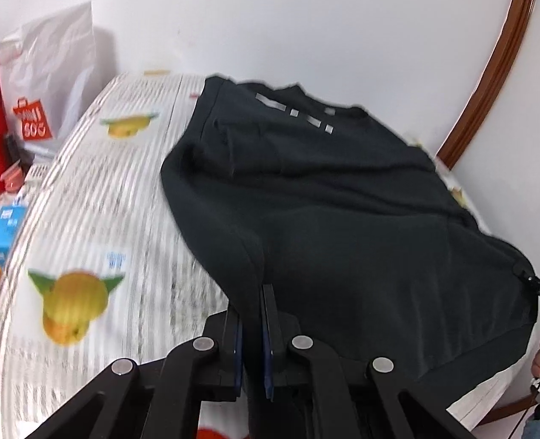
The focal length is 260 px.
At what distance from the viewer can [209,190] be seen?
7.33 inches

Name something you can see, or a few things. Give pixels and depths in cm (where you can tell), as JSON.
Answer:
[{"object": "black sweatshirt", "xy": [338, 206], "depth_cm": 21.7}, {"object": "white bag", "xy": [49, 70]}]

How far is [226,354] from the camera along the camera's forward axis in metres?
0.07

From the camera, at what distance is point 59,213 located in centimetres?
18.1

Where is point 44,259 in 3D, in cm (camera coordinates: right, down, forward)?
(-18.1, 3.2, 15.0)

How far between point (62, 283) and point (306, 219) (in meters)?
0.19

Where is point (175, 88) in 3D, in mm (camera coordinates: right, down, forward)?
(-164, -233, 400)

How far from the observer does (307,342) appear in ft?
0.25

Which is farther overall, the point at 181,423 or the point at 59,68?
the point at 59,68

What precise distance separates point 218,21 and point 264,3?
9.9 cm

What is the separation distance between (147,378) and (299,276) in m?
0.12

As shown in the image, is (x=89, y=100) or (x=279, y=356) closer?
(x=279, y=356)

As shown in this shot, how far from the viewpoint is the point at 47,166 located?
1.213 ft

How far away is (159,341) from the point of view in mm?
153

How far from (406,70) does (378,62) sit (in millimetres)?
95

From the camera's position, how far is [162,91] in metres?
0.38

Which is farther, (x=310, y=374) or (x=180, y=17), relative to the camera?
(x=180, y=17)

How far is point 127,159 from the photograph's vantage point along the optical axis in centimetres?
25.2
